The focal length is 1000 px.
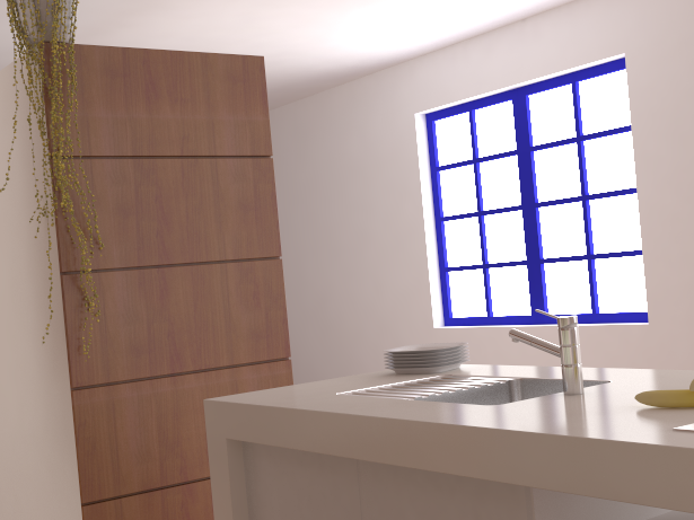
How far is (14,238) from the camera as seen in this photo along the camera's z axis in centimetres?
381

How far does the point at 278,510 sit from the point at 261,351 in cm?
135

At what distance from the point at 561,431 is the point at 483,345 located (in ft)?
15.0

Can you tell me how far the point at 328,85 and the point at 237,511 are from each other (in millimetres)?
5016

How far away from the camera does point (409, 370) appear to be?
2926mm

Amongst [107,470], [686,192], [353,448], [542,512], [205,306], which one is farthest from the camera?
[686,192]

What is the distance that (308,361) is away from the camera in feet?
25.9

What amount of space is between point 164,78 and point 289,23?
1882 mm

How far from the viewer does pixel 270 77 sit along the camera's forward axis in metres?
6.82

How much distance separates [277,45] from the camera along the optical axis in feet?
19.5

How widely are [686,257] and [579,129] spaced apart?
104cm

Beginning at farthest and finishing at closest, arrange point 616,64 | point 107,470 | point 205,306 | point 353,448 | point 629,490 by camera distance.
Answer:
point 616,64 → point 205,306 → point 107,470 → point 353,448 → point 629,490

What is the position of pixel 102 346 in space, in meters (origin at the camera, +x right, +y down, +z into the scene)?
(-0.86, 0.30, 3.49)

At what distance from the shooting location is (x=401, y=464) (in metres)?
2.06

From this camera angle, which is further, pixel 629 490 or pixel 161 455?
pixel 161 455

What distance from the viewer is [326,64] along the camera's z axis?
6.59 meters

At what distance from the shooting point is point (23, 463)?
3.91 m

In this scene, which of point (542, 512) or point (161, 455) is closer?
point (542, 512)

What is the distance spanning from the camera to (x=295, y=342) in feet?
26.4

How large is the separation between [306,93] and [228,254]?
3.90 metres

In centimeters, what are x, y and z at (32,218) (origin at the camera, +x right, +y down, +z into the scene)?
(-110, -15, 348)

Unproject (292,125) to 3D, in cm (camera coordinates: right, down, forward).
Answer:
(-43, -105, 787)

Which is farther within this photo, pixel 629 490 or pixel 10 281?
pixel 10 281
